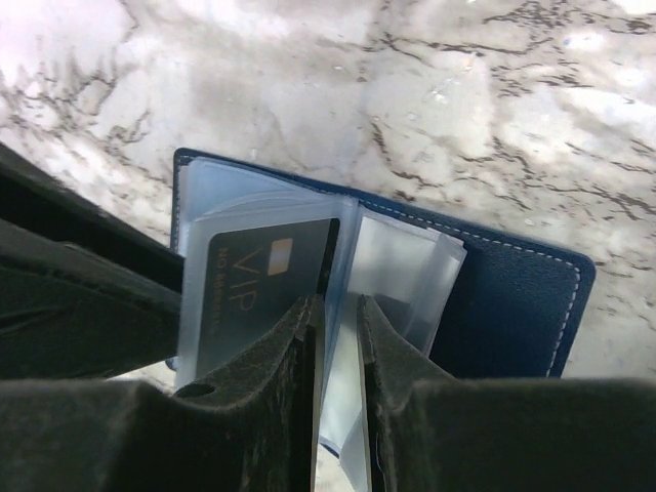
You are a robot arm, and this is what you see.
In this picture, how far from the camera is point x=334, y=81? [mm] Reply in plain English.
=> From the viewpoint of this photo, point x=334, y=81 is 152 millimetres away.
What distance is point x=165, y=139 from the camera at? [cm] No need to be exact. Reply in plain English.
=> Point x=165, y=139 lies at roughly 20 centimetres from the camera.
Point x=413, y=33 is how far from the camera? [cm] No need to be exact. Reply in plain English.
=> The distance from the camera to point x=413, y=33 is 14 centimetres.
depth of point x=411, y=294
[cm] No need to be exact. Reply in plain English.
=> Point x=411, y=294 lies at roughly 15 centimetres from the camera.
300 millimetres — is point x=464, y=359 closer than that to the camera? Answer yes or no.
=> Yes.
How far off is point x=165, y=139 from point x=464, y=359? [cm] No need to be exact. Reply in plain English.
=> The distance of point x=464, y=359 from point x=165, y=139 is about 15 centimetres.
